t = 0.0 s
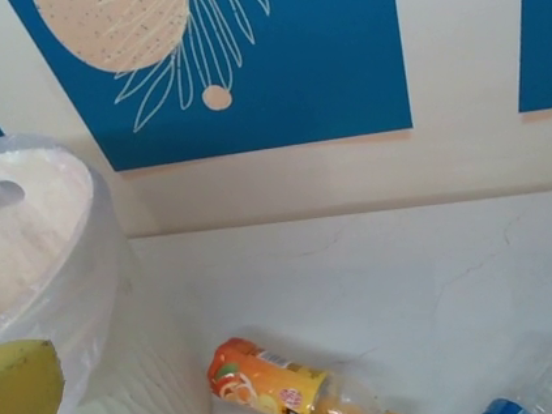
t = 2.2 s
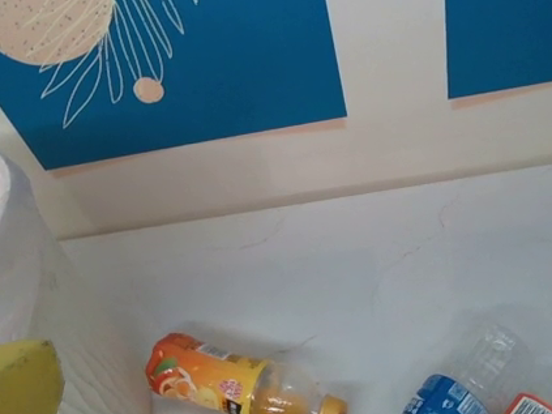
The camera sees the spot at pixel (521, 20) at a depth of 53.6 cm.
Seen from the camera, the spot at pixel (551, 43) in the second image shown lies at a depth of 55.3 cm.
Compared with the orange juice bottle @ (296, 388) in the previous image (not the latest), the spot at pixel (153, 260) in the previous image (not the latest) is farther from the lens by 28.0 cm.
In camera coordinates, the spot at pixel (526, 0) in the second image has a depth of 52.1 cm.
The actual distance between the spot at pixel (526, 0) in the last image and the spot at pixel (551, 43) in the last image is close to 6.5 cm.
